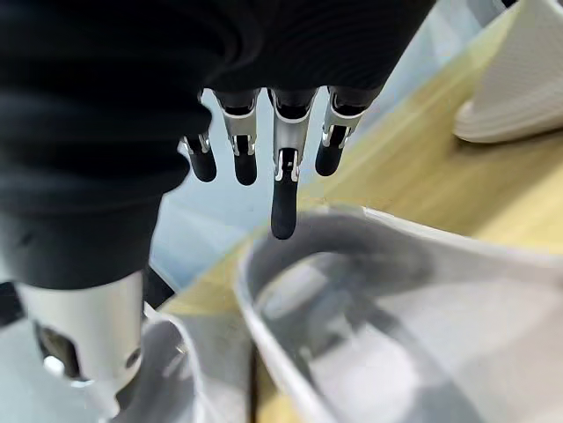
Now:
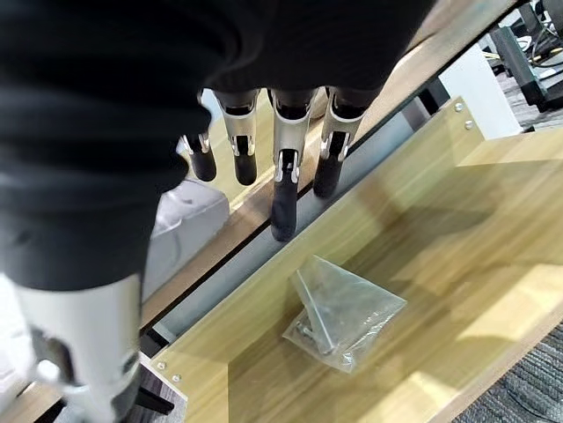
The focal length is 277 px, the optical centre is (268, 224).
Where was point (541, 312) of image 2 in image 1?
out of view
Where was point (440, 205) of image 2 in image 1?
out of view
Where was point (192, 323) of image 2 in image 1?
hidden
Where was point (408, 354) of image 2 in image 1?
out of view
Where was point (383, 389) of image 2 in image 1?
out of view
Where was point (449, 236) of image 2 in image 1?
out of view
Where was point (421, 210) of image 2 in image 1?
out of view
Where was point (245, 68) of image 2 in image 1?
on the gripper
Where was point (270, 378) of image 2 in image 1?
out of view
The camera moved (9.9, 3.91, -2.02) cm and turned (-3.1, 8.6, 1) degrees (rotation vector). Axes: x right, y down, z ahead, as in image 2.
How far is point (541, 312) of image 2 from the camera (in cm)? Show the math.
Match in image 1: out of view, so can't triangulate
Depth ≈ 19.3 cm
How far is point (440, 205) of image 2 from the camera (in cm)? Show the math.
Match in image 1: out of view, so can't triangulate
Depth ≈ 37.6 cm
